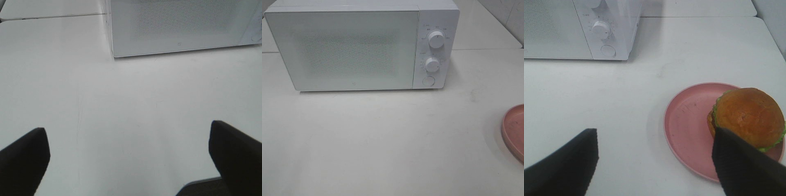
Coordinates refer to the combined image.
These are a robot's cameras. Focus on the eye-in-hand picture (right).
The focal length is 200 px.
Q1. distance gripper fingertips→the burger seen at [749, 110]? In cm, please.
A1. Close to 23.1 centimetres.

